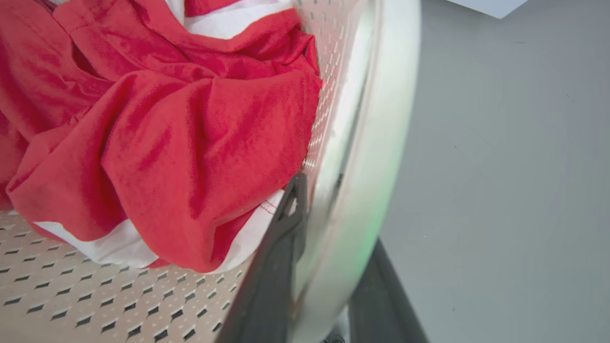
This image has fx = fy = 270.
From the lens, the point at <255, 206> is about nineteen centimetres away.
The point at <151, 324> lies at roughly seventeen centimetres from the camera.
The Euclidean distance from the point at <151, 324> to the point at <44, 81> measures eighteen centimetres.
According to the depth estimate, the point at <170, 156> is seventeen centimetres from the camera.
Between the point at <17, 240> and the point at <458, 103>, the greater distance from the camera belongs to the point at <458, 103>.
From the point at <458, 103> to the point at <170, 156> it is thirty-nine centimetres.
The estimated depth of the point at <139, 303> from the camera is eighteen centimetres.
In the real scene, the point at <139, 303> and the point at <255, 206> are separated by ten centimetres, point to point.
